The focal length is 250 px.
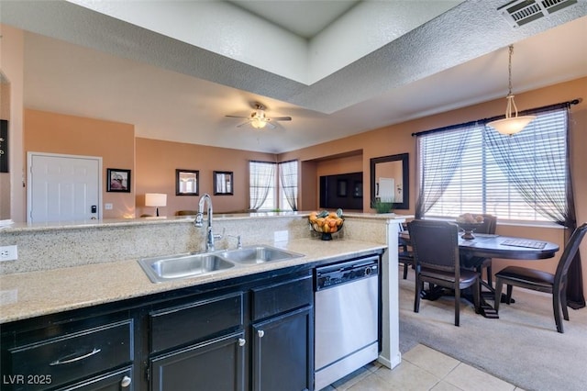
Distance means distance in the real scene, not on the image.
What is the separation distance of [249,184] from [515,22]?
6555mm

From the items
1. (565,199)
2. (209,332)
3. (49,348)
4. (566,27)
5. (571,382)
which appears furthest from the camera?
(565,199)

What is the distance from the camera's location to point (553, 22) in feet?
5.27

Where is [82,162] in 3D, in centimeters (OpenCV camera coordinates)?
(-372, -57, 447)

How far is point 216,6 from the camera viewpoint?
178 cm

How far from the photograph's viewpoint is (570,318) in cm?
270

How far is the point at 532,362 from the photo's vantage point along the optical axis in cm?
201

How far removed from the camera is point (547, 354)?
82.7 inches

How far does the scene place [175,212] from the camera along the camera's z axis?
6.38 m

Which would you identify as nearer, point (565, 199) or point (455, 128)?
point (565, 199)

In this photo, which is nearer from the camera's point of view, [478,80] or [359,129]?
[478,80]

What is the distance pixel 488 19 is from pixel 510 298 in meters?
3.17

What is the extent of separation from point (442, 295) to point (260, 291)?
3.03 metres

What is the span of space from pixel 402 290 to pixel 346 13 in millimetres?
3398

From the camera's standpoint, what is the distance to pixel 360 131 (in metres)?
5.62

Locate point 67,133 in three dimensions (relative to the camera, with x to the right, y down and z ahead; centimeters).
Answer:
(-389, -107, 438)

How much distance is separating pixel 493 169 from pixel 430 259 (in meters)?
2.04

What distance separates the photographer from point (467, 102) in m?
3.91

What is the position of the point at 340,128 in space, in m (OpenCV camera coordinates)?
(1.02, -1.44, 5.50)

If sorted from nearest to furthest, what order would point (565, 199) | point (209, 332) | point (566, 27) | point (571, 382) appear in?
point (209, 332) < point (571, 382) < point (566, 27) < point (565, 199)

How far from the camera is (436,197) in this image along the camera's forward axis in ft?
14.4

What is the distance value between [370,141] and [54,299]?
5.41 m

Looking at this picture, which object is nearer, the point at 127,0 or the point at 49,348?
the point at 49,348
